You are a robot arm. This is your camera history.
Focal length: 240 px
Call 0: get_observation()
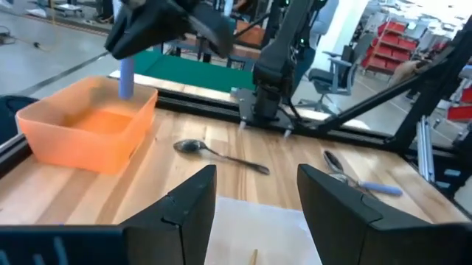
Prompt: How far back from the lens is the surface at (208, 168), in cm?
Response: 9.9 cm.

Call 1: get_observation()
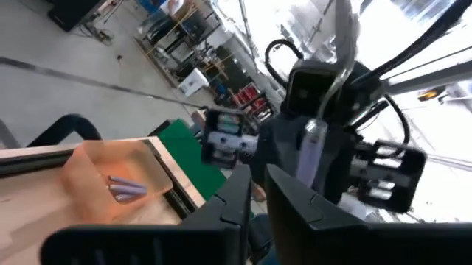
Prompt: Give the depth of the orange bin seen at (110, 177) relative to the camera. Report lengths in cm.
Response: 46.5 cm.

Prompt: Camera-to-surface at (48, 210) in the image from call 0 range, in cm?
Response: 26.0 cm.

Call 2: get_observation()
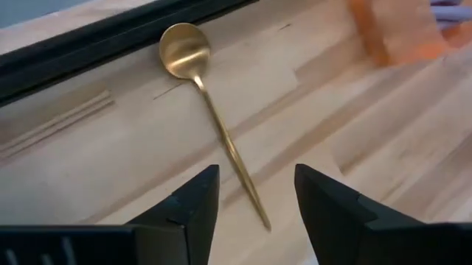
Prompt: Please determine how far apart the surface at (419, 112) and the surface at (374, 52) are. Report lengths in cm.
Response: 9.0 cm.

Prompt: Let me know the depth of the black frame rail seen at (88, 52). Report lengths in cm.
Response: 15.4 cm.

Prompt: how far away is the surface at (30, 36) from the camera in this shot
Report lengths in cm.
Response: 14.6 cm.

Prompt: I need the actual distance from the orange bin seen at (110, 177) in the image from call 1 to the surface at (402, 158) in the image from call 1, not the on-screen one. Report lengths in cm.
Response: 47.3 cm.

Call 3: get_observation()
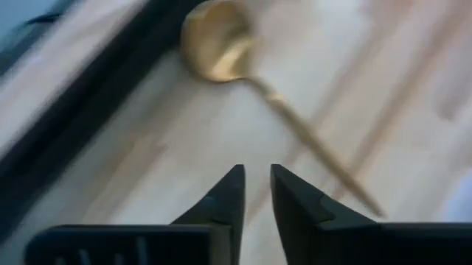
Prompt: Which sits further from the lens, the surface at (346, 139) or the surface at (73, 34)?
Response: The surface at (346, 139).

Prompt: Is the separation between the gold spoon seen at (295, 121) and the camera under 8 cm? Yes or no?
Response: No.

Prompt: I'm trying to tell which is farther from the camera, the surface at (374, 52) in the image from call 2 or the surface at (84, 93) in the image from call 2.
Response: The surface at (374, 52) in the image from call 2.

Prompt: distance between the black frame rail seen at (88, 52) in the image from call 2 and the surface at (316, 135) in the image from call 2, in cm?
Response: 19.1 cm.

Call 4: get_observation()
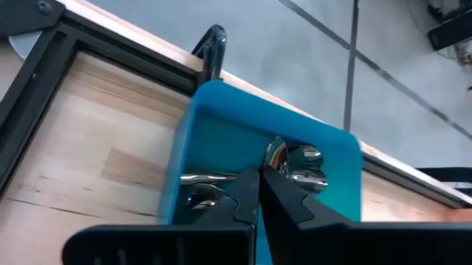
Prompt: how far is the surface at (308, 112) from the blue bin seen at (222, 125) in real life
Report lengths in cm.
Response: 142.7 cm.

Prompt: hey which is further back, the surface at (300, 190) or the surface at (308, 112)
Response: The surface at (308, 112).

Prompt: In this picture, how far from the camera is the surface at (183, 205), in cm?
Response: 20.4 cm.

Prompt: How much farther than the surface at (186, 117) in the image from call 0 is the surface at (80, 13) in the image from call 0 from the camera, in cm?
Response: 426.8 cm.

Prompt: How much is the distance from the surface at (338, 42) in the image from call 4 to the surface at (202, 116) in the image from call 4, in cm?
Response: 199.7 cm.

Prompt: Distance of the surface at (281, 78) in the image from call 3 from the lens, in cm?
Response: 13.7 cm.

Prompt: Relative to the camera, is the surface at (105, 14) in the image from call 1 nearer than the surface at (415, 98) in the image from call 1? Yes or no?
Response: No.

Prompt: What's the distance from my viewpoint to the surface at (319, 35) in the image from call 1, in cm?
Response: 433.0 cm.

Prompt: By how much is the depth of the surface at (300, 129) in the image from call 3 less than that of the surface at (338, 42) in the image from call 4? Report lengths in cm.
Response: 175.2 cm.

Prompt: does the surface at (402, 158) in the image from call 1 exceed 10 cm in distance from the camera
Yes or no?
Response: Yes.

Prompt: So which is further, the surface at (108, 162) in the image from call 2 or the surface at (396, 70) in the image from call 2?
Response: The surface at (396, 70) in the image from call 2.

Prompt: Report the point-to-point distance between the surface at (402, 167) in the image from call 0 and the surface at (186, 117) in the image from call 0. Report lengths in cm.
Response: 51.4 cm.

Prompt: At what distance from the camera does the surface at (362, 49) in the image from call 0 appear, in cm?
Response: 277.3 cm.

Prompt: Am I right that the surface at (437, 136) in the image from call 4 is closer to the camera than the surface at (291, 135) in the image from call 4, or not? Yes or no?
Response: No.

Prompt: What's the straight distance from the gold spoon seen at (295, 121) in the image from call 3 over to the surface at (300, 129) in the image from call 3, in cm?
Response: 0.6 cm.

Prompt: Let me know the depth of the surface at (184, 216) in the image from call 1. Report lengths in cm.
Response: 59.4 cm.

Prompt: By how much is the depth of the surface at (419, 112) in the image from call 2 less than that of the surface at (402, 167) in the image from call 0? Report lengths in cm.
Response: 28.9 cm.

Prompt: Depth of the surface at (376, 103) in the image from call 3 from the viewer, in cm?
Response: 15.5 cm.

